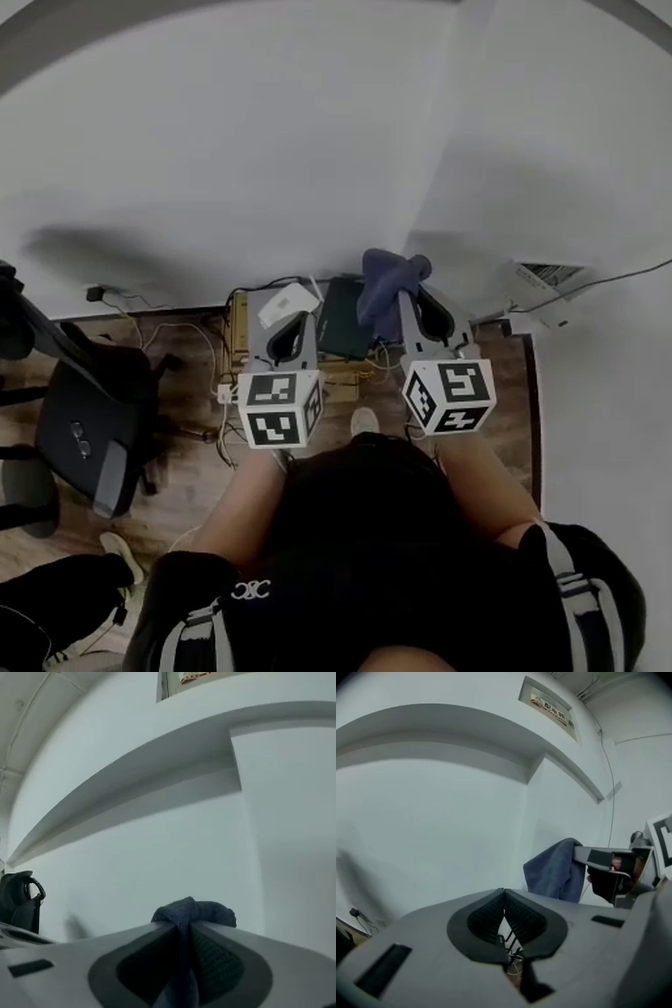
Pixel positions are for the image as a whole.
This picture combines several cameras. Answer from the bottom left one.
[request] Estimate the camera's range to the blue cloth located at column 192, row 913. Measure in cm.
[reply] Around 10.2 centimetres
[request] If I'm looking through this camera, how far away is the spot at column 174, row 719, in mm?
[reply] Around 352 millimetres
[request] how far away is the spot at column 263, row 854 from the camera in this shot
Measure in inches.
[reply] Around 9.9 inches
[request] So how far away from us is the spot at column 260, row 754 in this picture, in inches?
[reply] Around 10.9 inches
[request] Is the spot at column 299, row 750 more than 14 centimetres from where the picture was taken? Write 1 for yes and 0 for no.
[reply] 1
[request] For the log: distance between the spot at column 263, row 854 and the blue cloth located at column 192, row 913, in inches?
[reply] Around 9.1 inches
